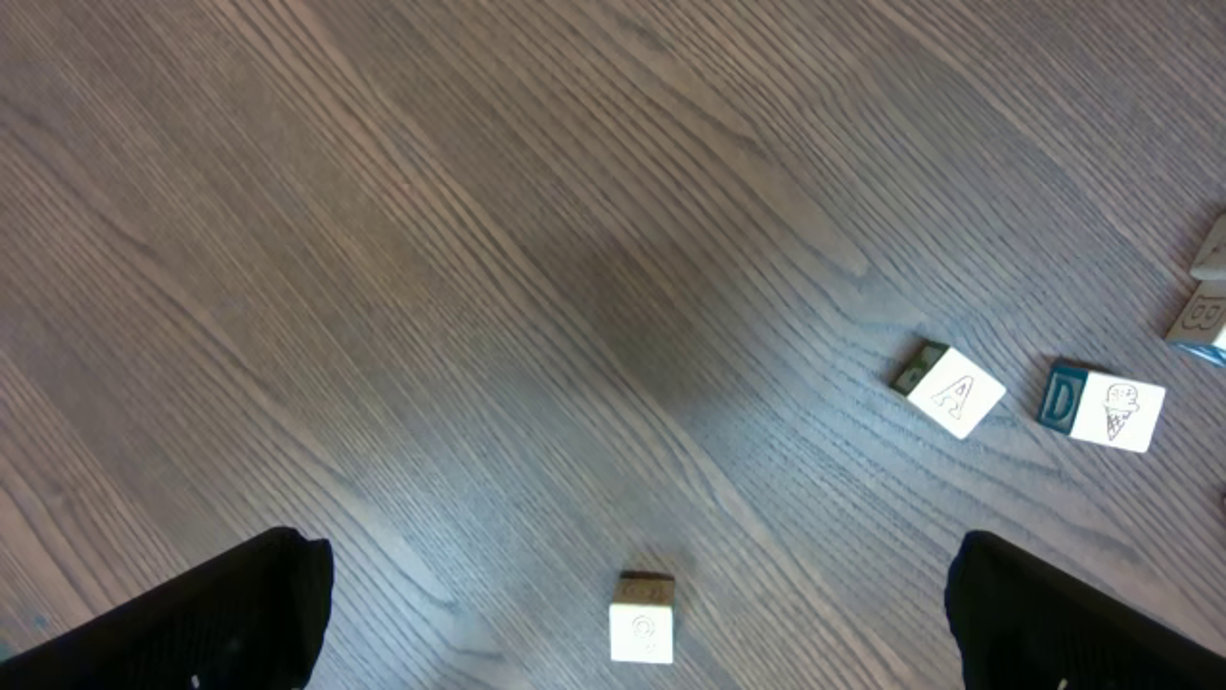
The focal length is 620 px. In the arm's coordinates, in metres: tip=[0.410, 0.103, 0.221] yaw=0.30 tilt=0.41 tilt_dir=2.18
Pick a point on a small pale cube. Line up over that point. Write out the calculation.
Small pale cube: pixel (642, 618)
Going straight down, the gripper lands at: (669, 384)
Error right in the image ≈ -0.010 m
Error up in the image ≈ -0.111 m
Image right, in the arm's axes = (cos(yaw), sin(yaw)) = (cos(0.30), sin(0.30)) = (0.955, 0.296)
Image up, in the arm's axes = (-sin(yaw), cos(yaw)) = (-0.296, 0.955)
Move = error right × image right + error up × image up = -0.010 × (0.955, 0.296) + (-0.111) × (-0.296, 0.955) = (0.023, -0.109) m
Target = tip + move = (0.410, 0.103) + (0.023, -0.109) = (0.433, -0.006) m
Length of the move = √(0.023² + (-0.109)²) = 0.111 m
Already lined up (within 0.02 m)? 0.111 ≥ 0.02, so no
